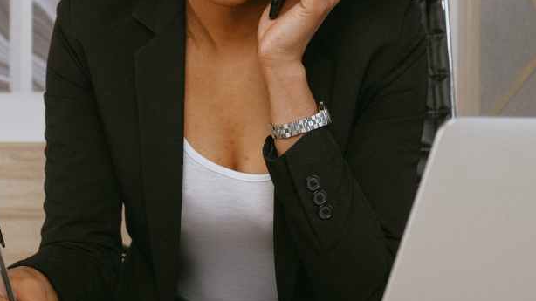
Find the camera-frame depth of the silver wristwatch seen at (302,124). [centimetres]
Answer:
143.6 centimetres.
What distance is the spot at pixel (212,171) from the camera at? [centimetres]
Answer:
154.5 centimetres.
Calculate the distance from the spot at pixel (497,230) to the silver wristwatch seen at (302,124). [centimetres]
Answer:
48.3 centimetres.
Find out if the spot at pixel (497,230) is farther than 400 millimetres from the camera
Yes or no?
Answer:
Yes.
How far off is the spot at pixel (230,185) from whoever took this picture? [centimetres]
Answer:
154.4 centimetres.
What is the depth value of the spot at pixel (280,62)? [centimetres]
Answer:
148.0 centimetres.
